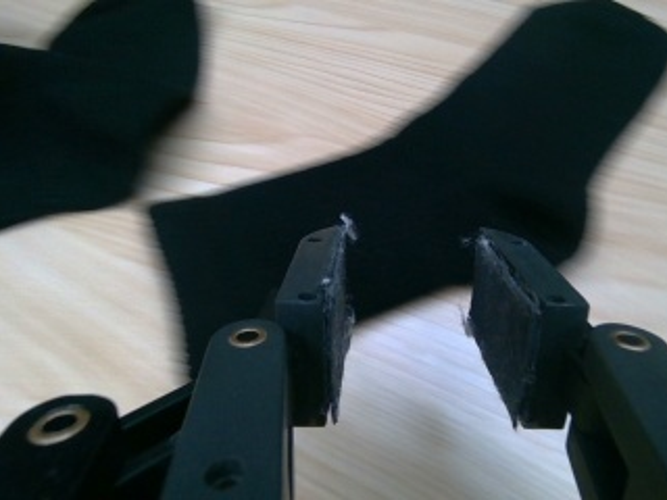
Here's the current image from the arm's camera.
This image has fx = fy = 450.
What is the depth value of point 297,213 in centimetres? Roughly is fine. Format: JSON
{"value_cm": 17}
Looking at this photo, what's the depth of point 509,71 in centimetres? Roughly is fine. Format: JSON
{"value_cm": 22}
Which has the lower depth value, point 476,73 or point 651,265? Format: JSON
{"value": "point 651,265"}
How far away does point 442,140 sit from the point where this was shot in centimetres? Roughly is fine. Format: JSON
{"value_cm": 19}
